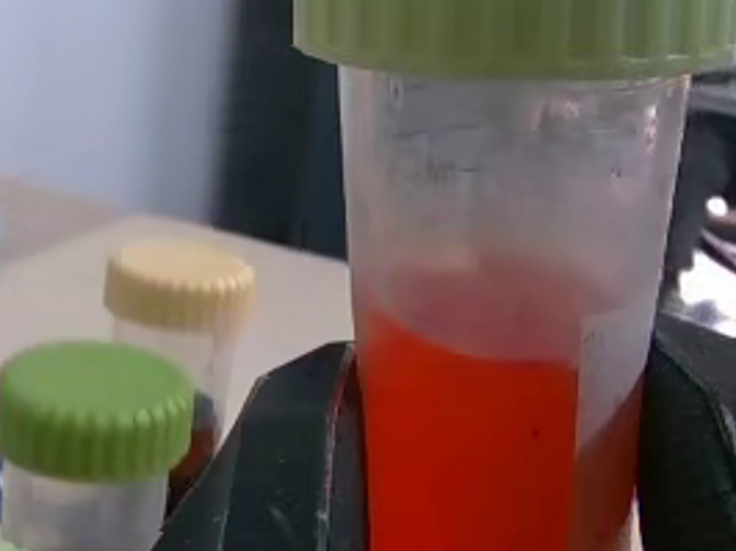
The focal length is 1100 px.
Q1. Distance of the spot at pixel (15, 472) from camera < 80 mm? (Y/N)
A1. N

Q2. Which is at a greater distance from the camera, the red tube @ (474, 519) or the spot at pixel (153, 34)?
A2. The spot at pixel (153, 34).

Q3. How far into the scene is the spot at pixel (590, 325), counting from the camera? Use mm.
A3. It's about 80 mm away.

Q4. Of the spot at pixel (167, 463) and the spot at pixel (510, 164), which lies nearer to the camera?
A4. Looks like the spot at pixel (510, 164).

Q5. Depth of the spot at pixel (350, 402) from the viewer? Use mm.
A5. Close to 88 mm.

